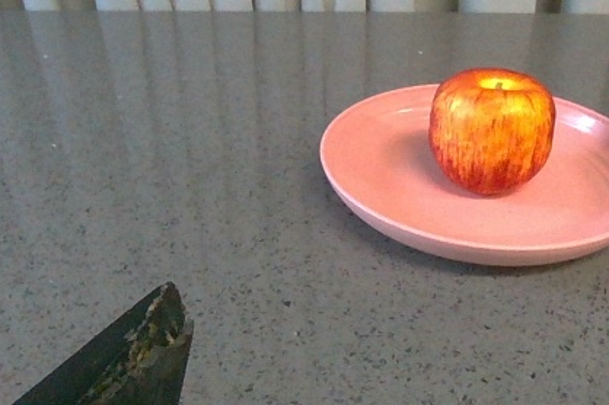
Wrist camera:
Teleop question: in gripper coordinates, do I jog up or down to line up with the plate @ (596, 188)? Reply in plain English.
In the gripper frame, the vertical direction toward the plate @ (596, 188) is down.
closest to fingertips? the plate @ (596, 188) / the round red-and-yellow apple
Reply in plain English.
Between the plate and the round red-and-yellow apple, the end effector is closest to the round red-and-yellow apple.
